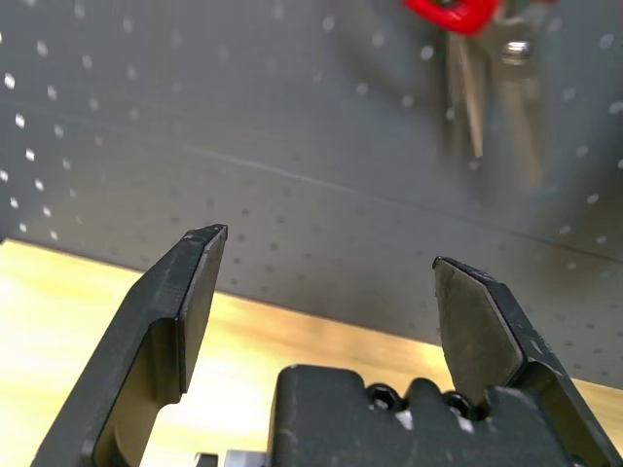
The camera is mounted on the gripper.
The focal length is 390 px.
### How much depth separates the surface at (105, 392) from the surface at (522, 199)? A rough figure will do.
158mm

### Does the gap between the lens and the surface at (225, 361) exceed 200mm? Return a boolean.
true

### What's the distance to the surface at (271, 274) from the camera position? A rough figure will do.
282mm

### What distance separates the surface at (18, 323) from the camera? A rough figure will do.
277mm

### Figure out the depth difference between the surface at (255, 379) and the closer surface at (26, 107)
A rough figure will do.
44mm

